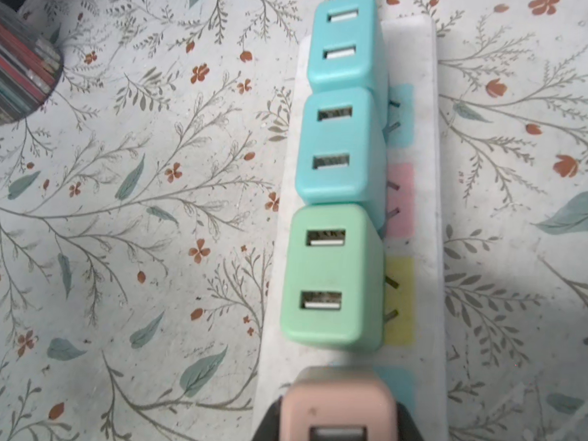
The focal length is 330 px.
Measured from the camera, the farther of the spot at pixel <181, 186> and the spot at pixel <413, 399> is the spot at pixel <181, 186>.
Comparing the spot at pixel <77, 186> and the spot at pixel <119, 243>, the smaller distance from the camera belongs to the spot at pixel <119, 243>.
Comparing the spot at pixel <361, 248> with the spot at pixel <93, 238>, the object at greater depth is the spot at pixel <93, 238>.
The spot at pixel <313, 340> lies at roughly ninety-three millimetres from the camera.
